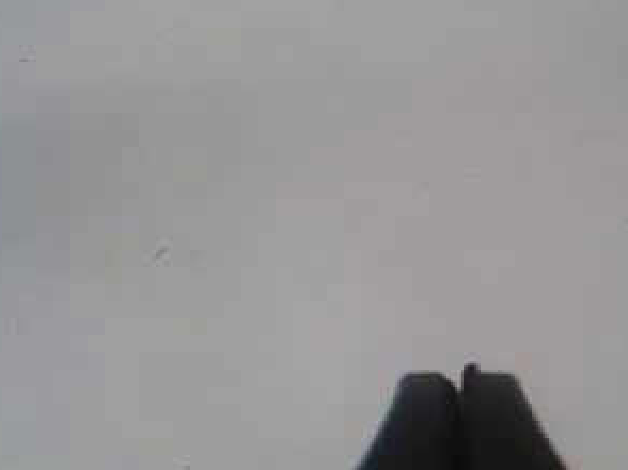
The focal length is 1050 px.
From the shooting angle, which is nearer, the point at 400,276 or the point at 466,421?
the point at 466,421

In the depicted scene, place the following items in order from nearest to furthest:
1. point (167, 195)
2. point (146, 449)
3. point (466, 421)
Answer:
1. point (466, 421)
2. point (146, 449)
3. point (167, 195)

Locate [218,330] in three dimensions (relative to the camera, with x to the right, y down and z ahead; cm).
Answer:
(-2.7, 2.7, 31.1)

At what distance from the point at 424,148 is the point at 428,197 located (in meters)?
0.024

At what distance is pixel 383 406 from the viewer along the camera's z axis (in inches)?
10.98

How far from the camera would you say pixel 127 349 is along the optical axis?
0.313m

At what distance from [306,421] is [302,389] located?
0.010 metres

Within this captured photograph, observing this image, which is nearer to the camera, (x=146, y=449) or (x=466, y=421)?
(x=466, y=421)

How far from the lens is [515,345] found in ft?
0.928

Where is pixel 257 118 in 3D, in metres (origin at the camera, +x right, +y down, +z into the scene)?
(-0.020, -0.041, 0.376)

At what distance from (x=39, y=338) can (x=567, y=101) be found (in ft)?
0.600

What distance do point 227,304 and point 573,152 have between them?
0.119 meters

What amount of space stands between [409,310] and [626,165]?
0.086 m

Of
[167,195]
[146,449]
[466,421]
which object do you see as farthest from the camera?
[167,195]

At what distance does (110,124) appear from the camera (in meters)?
0.392

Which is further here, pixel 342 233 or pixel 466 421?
pixel 342 233

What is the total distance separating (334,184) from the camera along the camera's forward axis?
13.52 inches

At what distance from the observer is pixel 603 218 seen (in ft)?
1.010

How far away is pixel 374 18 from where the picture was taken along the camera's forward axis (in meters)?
0.407

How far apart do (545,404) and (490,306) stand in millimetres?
36

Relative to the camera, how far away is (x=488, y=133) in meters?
0.345

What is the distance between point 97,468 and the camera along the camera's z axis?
28.7 cm

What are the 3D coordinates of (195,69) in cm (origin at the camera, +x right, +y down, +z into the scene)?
(-4.5, -6.3, 40.6)
